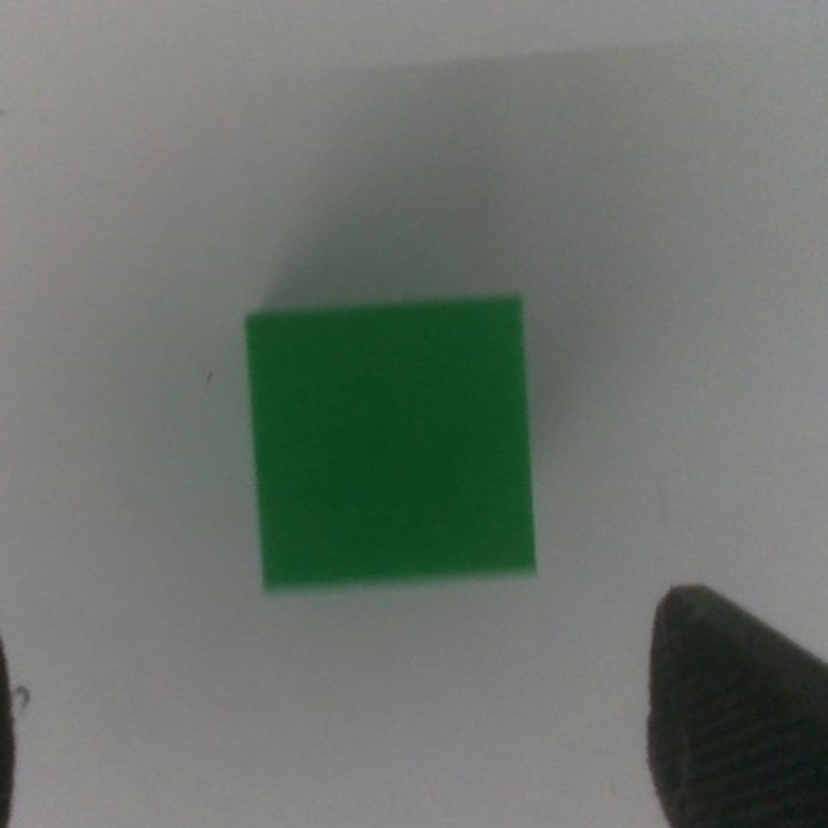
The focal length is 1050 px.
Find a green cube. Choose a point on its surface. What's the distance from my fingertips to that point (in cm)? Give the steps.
Where the fingertips would meet: pixel (349, 672), depth ≈ 11.9 cm
Green cube: pixel (389, 382), depth ≈ 17.7 cm
Ahead = object depth - fingertip depth = 17.7 - 11.9 = 5.8 cm
Right of the fingertips ≈ 0.9 cm
Down from the fingertips ≈ -3.5 cm
Distance = √(ahead² + right² + down²) = √(5.8² + 0.9² + (-3.5)²) = 6.8 cm
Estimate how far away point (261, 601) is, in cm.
23.3
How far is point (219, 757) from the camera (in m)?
0.235
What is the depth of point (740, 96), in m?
0.227
